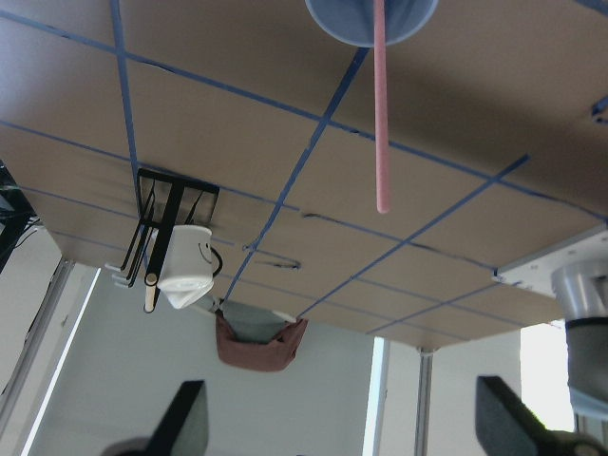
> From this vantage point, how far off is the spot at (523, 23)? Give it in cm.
About 36.9 centimeters.
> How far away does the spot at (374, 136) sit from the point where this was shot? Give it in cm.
Close to 53.7 centimeters.
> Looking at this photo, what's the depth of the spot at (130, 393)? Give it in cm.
Roughly 226.8 centimeters from the viewpoint.
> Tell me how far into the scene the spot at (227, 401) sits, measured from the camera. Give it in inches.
The camera is 92.5 inches from the spot at (227, 401).
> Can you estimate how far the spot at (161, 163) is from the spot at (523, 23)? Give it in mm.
Approximately 519 millimeters.
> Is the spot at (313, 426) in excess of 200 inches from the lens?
No.
